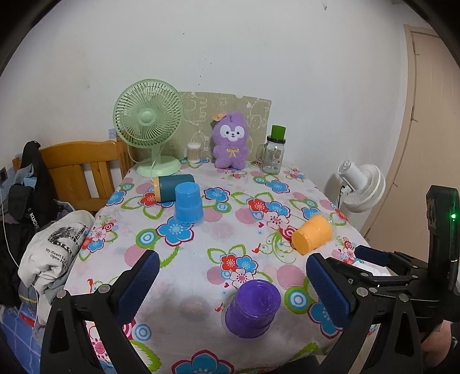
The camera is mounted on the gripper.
Q1. I need to know which of the green desk fan and the purple cup at pixel <249, 314> is farther from the camera.
A1. the green desk fan

Q2. Test: the blue cup at pixel <189, 204> width greater than 12 cm?
A2. no

Q3. Of the green lid at pixel <278, 131> and the blue cup at pixel <189, 204>, which one is farther from the camera?
A3. the green lid

Q4. How far is the purple plush toy from me, looking through this camera, in centimeters?
A4. about 63.0 cm

